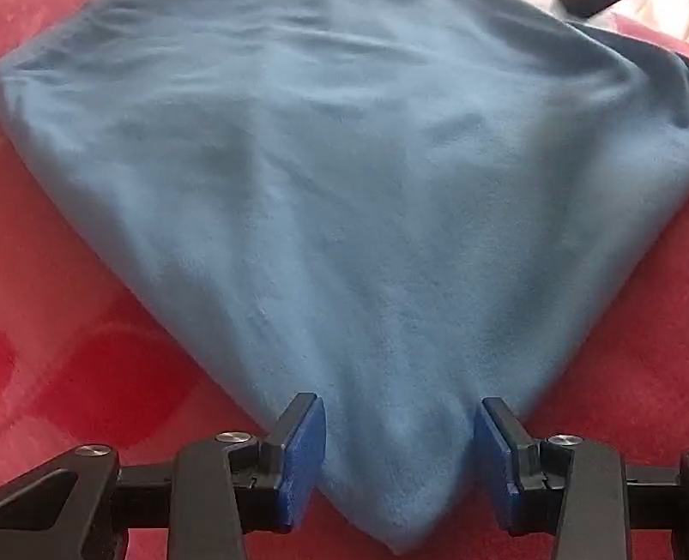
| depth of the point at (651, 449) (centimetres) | 17.6 |
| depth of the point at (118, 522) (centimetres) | 9.4 |
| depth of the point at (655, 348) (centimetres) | 19.6 |
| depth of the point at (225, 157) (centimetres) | 22.6 |
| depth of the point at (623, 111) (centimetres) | 24.3 |
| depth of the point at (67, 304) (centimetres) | 22.3 |
